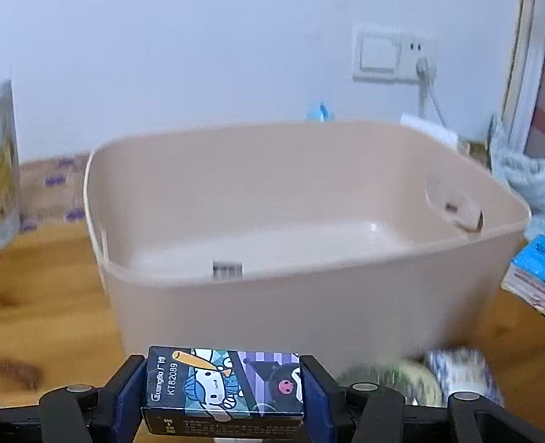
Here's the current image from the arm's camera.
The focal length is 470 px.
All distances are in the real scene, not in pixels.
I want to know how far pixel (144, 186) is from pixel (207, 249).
distance from pixel (144, 186) to pixel (207, 249) is roughly 8.6 cm

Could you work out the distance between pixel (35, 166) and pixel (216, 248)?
Straight-line distance, pixel (35, 166) to pixel (216, 248): 33.6 cm.

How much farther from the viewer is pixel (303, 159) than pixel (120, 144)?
Along the optical axis, pixel (303, 159) lies beyond pixel (120, 144) by 7.5 cm.

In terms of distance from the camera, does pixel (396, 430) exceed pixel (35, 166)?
no

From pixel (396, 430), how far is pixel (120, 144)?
A string stretched from pixel (396, 430) to pixel (120, 144) would measure 32.9 cm.

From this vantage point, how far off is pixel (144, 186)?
From the viewpoint of this photo, pixel (144, 186) is 38.7 cm away.

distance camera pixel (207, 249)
Pixel (207, 249) lies at roughly 42.9 cm from the camera.

